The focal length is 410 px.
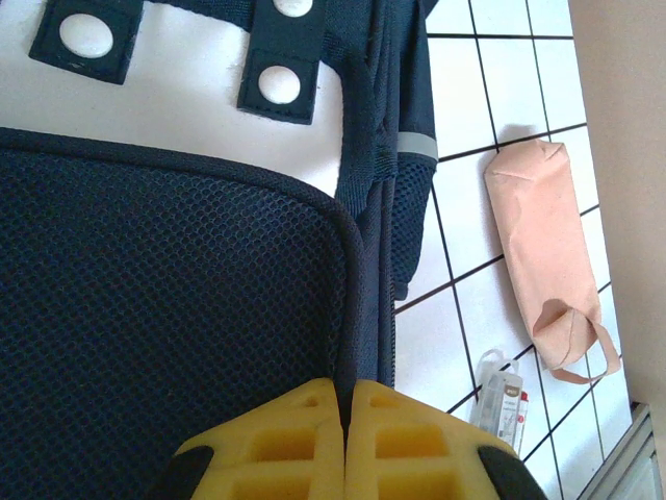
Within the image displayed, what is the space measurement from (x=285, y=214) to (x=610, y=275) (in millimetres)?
596

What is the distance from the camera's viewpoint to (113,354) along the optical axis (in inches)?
3.83

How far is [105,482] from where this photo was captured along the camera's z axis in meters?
0.09

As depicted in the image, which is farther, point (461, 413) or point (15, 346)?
point (461, 413)

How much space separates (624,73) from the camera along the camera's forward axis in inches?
19.26

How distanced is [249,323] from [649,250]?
0.60 metres

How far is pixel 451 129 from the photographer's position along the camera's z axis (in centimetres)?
34.7

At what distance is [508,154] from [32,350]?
37.4 cm

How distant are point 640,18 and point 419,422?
59.8 centimetres

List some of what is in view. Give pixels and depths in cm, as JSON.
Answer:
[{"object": "backpack", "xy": [156, 313], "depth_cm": 10.1}]

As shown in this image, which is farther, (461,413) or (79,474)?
(461,413)

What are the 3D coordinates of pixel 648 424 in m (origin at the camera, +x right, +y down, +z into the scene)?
(0.445, 0.241, 0.571)

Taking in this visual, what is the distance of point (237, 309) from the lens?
0.10 metres

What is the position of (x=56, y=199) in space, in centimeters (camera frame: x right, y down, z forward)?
(-7.1, -1.4, 10.5)

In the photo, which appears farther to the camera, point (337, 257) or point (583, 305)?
point (583, 305)

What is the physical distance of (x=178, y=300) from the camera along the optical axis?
10.2 centimetres

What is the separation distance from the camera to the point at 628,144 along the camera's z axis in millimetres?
505

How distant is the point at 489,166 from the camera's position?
36.7 centimetres
